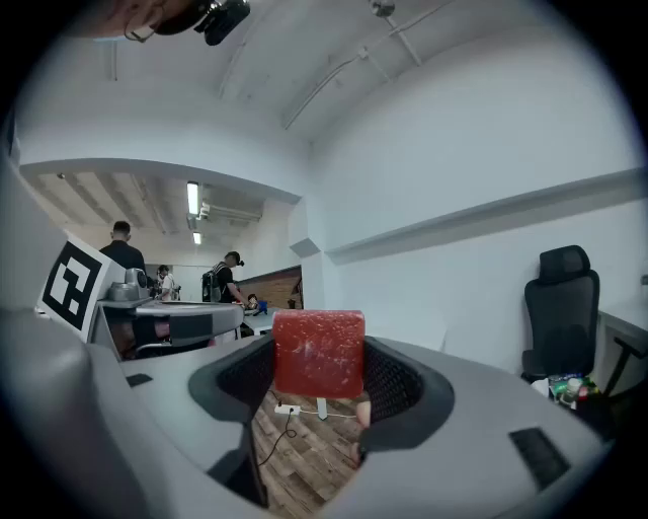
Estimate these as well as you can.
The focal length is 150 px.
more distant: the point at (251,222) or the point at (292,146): the point at (251,222)
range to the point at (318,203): 1.7 m
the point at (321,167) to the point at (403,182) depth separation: 0.7 m
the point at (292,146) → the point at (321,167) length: 0.5 m
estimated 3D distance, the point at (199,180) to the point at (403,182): 1.8 m
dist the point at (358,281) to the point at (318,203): 1.0 m
